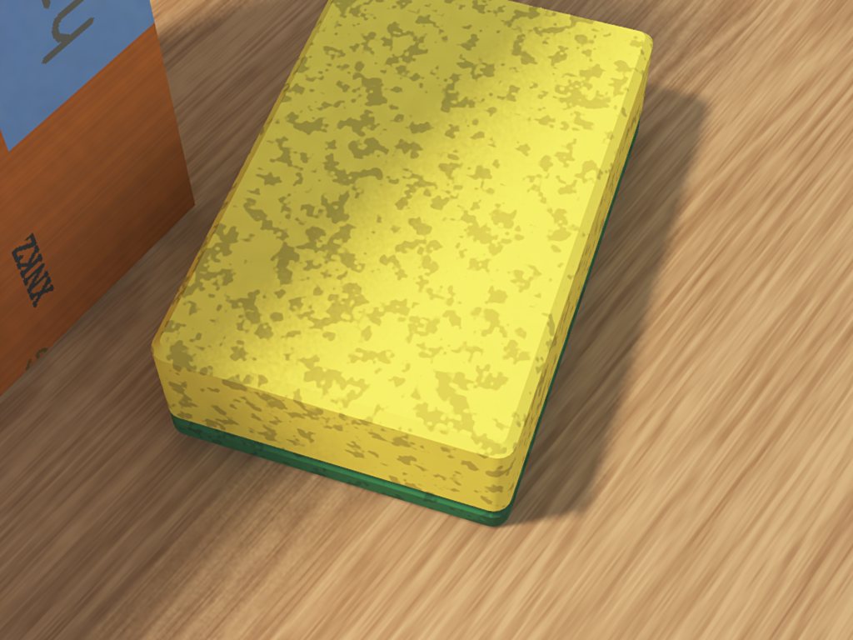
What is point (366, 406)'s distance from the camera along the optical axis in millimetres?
276

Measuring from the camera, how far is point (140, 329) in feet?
1.06

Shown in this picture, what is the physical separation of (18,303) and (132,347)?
0.03 metres

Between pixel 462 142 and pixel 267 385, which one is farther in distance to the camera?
pixel 462 142

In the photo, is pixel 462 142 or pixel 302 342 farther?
pixel 462 142

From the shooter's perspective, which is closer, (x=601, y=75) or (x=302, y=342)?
(x=302, y=342)

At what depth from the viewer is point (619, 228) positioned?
13.31 inches

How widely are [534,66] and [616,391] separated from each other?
0.239ft

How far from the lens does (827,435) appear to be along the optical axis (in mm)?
308

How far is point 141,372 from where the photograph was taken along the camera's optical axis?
0.32 meters

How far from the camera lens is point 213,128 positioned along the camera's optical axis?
13.98 inches

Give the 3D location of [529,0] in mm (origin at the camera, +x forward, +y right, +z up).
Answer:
(378, 26, 82)

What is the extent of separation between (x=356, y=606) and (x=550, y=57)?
0.12 meters

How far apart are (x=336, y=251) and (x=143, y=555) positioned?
72 millimetres

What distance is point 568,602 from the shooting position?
0.946 feet

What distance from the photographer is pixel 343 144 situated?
310 millimetres

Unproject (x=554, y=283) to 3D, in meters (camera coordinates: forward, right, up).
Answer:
(0.291, 0.025, 0.007)
